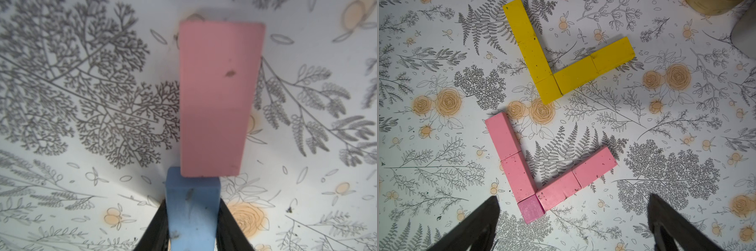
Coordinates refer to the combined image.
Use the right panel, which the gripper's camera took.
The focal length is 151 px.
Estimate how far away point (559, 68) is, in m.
0.239
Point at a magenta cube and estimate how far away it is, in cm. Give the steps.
Pixel: (530, 209)
Edge pixels: (521, 214), (540, 203)
Apparent span = √((540 - 521)² + (214 - 203)²) = 22 px
Actual span ≈ 3.0 cm
Distance = focal length · actual span / apparent span = 151 · 3.0 / 22 = 20.6 cm
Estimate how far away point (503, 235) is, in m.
0.229
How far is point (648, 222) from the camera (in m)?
0.091
